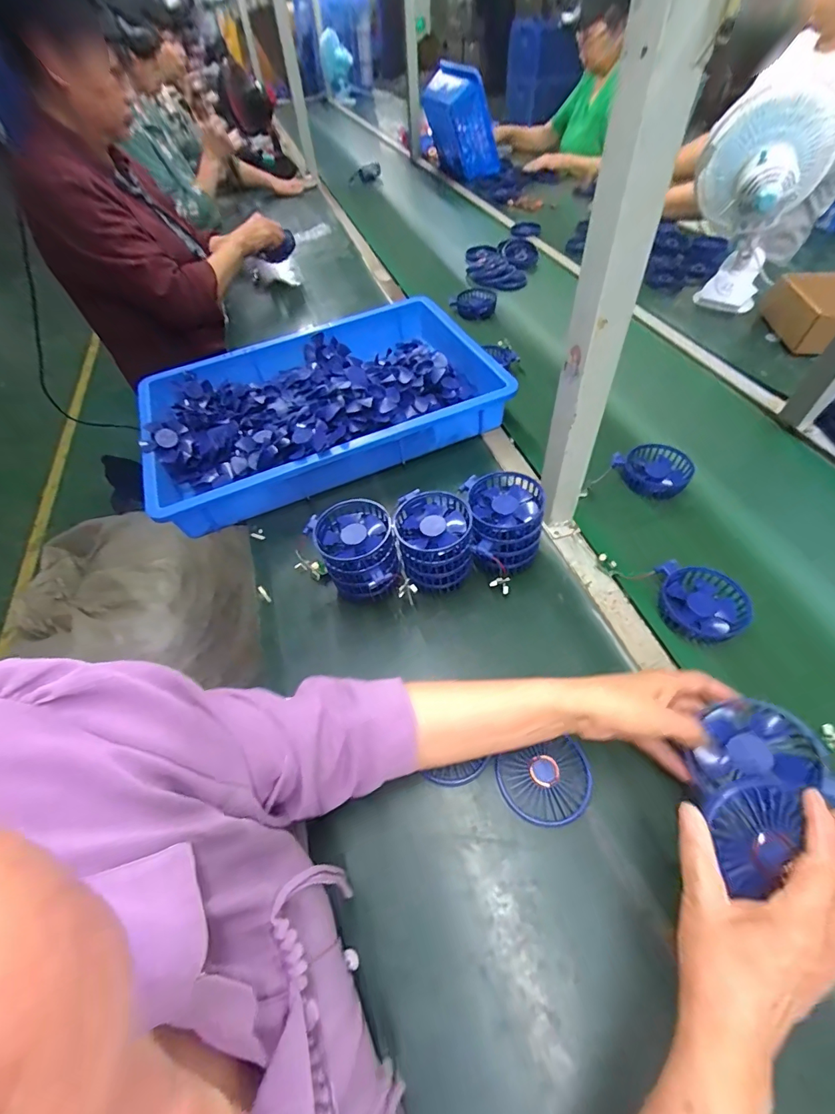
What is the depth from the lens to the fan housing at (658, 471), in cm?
64.5
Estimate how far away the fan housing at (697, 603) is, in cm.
50.7
